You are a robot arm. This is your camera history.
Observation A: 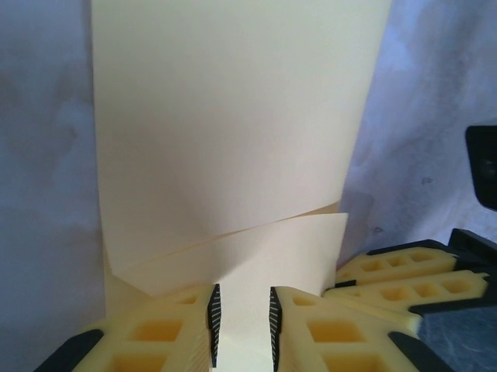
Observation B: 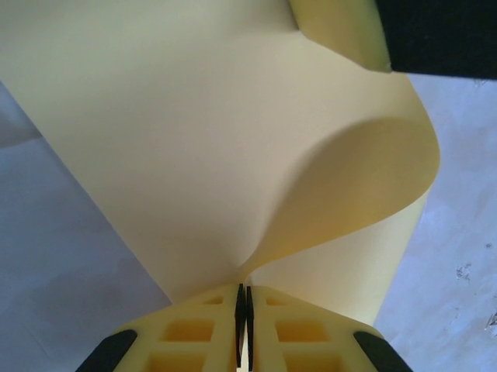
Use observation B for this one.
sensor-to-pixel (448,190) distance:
115 millimetres.
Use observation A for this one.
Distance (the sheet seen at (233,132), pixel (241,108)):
7 millimetres.
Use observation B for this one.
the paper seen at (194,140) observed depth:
84 millimetres.
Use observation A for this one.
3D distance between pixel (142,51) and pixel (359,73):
84 millimetres.
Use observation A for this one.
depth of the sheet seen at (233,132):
90 millimetres.
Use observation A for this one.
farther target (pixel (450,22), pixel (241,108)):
Pixel (450,22).
